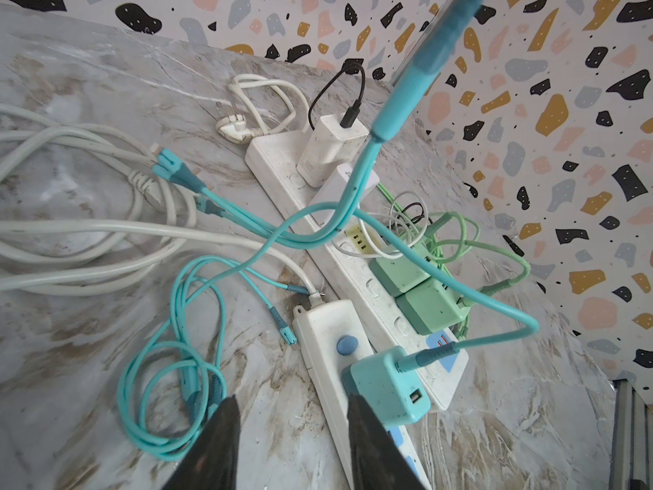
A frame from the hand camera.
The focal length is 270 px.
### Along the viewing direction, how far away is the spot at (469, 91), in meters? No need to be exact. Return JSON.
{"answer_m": 0.63}

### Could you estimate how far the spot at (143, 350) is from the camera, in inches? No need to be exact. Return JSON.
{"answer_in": 6}

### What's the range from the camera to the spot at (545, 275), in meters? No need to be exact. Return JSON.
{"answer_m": 0.62}

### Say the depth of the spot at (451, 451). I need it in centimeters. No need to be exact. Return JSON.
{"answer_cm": 27}

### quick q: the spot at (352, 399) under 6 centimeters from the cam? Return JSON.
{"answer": false}

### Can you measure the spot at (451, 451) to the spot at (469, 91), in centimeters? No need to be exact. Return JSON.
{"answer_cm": 63}

